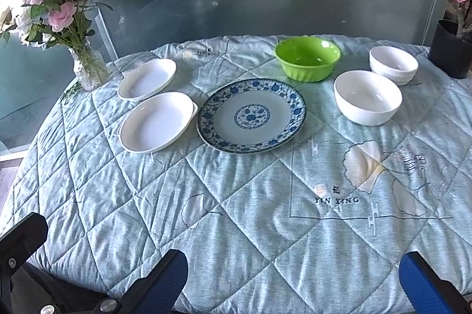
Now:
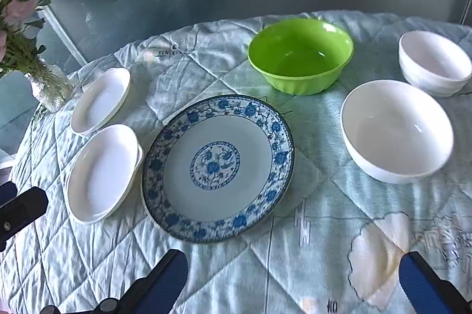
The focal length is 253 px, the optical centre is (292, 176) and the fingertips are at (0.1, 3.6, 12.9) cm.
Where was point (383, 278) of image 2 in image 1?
[366, 175]
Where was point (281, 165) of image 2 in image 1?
[298, 114]
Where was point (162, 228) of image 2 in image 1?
[216, 148]
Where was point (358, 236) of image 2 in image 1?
[348, 152]
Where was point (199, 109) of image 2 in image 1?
[238, 86]
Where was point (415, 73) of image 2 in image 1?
[379, 68]
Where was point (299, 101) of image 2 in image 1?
[306, 86]
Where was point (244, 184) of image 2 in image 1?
[273, 125]
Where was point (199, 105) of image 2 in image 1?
[239, 83]
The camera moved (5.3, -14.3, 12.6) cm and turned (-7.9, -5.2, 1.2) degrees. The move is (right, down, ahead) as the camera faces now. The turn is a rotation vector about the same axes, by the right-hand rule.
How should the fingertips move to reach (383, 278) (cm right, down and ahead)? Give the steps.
Same point in image 1: (366, 175)
Lens distortion: too large to triangulate
Depth: about 20.3 cm
Right of the camera: about 8.1 cm
Down from the camera: about 9.1 cm
Offset = (right, down, depth) - fingertips = (8.1, 9.1, 20.3) - (0.1, 3.6, 12.9) = (8.0, 5.5, 7.4) cm
Would closing now pinch that exact spot? no
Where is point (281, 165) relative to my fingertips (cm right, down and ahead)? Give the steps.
Same point in image 1: (298, 114)
Lens distortion: small
With the camera's turn undone = (298, 114) rotated by (7.9, 5.2, -1.2) degrees = (320, 75)
Shift in y = 75 - 165 = -90 px
Pixels from centre = 75 - 176 = -101 px
Depth = (focal length * move down - pixels from centre * move ahead) / shift = (253 * (-14.3) - (-101) * 12.6) / (-90) = (-3617.9 - (-1272.6)) / (-90) = -2345.3 / (-90) = 26.1 cm
Right of the camera = (x - centre x) * depth / focal length = (281 - 292) * 26.1 / 253 = -1.1 cm
Down from the camera = (y - centre y) * depth / focal length = (165 - 176) * 26.1 / 253 = -1.1 cm
Offset = (right, down, depth) - fingertips = (-1.1, -1.1, 26.1) - (0.1, 3.6, 12.9) = (-1.2, -4.7, 13.2) cm
Would closing now pinch that exact spot? no
